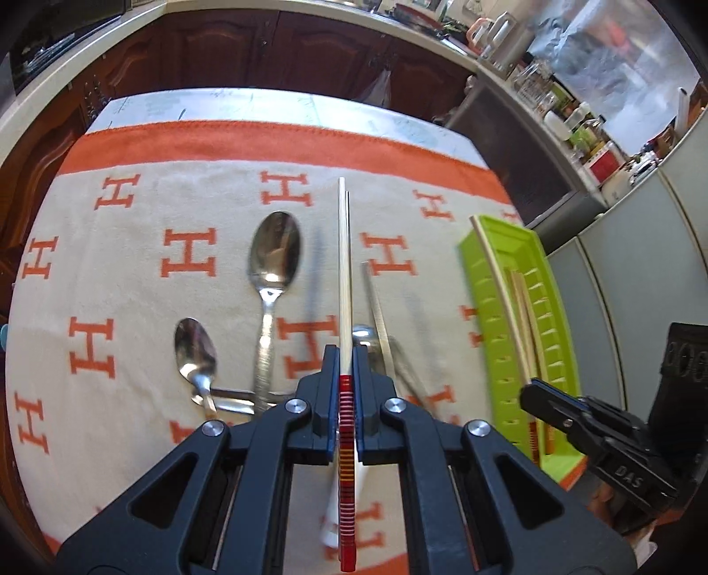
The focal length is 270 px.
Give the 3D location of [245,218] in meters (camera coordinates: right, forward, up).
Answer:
(-0.086, 0.217, 0.051)

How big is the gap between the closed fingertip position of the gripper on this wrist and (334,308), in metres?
0.080

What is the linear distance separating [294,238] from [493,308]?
19.2 centimetres

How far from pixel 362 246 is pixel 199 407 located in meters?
0.187

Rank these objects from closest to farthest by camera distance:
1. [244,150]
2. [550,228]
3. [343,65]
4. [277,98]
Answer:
[244,150], [277,98], [550,228], [343,65]

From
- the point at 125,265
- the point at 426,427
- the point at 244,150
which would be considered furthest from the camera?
the point at 244,150

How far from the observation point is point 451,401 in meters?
0.205

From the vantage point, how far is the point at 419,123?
42.0 cm

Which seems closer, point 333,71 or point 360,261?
point 360,261

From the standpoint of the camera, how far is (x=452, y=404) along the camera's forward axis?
20.4 centimetres

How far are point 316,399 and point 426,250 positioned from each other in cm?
21.9

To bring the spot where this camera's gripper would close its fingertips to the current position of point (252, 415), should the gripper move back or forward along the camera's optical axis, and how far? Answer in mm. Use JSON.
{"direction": "forward", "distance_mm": 24}

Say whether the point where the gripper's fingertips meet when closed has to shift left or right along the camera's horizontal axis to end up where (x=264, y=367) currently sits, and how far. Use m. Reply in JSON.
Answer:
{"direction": "left", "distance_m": 0.055}

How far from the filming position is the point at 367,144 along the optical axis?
322 millimetres

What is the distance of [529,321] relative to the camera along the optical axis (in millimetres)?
275

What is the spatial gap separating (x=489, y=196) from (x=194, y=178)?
404mm

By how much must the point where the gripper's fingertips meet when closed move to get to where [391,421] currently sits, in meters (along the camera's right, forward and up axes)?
(0.014, -0.057, -0.009)

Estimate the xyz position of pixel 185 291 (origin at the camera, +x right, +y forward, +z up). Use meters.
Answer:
(-0.118, 0.174, -0.010)

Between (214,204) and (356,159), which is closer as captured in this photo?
(214,204)

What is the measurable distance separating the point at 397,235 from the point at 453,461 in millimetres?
225

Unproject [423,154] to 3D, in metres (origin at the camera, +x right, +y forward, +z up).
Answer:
(0.112, 0.360, 0.181)

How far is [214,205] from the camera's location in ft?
0.696

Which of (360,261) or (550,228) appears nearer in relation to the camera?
(360,261)

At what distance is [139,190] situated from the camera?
0.191 metres

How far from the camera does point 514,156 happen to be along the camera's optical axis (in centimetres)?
68.1

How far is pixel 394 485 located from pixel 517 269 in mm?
299

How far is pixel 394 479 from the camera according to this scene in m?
0.161
